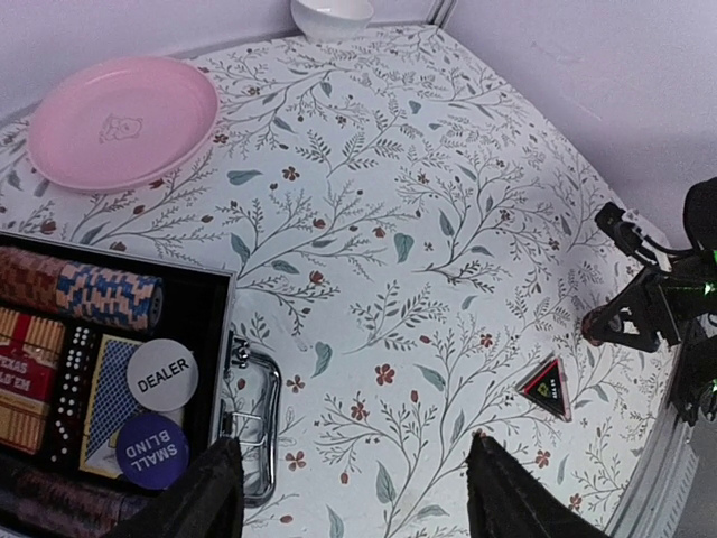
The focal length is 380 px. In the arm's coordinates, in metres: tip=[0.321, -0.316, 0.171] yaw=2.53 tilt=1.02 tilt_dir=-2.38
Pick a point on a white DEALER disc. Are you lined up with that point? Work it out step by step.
White DEALER disc: at (163, 370)
Spot straight below the gripper: (281, 463)
Offset right in the image ≈ -0.082 m
Offset up in the image ≈ 0.047 m
Image right, in the arm's axes = (cos(yaw), sin(yaw)) = (cos(2.53), sin(2.53)) = (-0.819, 0.574)
Image up, in the arm's axes = (-sin(yaw), cos(yaw)) = (-0.574, -0.819)
Move = offset right · image right + offset up · image up = -0.082 · (-0.819, 0.574) + 0.047 · (-0.574, -0.819) = (0.040, -0.086) m
New position = tip + move = (0.321, -0.316) + (0.040, -0.086) = (0.361, -0.402) m
Length of the move = √(0.040² + (-0.086)²) = 0.095 m
Lined up (within 0.02 m)? 0.095 ≥ 0.02, so no
